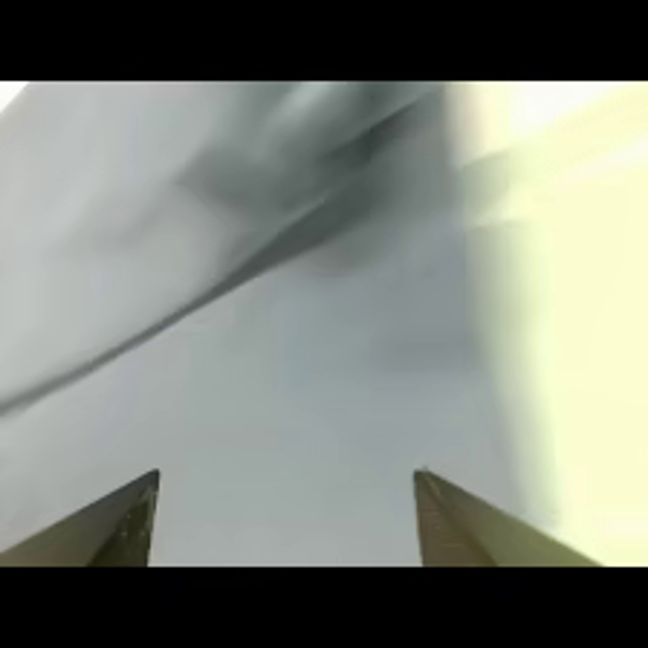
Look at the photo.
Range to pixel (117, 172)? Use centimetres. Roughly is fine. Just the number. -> 33
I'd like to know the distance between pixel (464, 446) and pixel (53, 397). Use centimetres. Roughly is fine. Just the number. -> 27
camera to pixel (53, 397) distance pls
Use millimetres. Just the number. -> 412
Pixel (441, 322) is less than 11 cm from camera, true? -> No
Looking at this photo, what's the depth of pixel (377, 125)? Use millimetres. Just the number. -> 245
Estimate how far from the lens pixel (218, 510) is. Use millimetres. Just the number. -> 342
